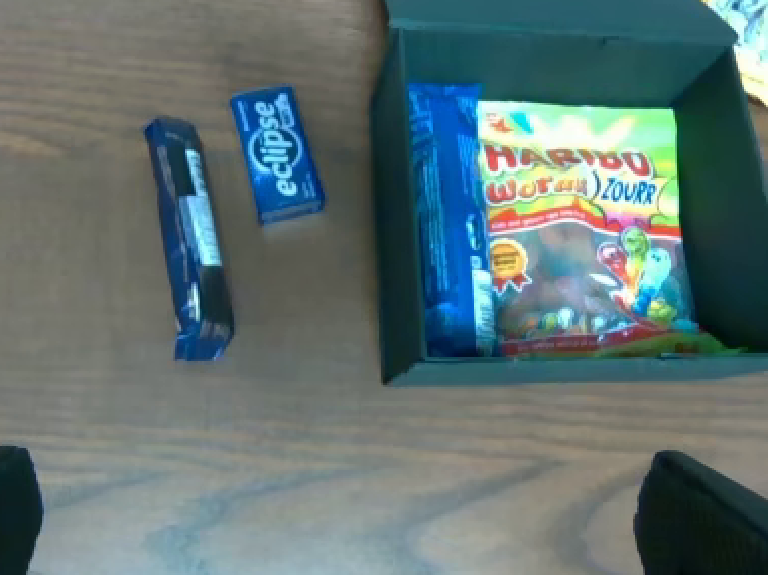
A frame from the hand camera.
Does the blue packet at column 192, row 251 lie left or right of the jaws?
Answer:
Going by the photo, left.
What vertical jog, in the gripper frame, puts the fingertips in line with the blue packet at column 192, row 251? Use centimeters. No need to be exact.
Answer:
It's 8 centimeters down.
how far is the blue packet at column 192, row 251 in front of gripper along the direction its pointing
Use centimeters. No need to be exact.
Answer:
The blue packet at column 192, row 251: 24 centimeters.
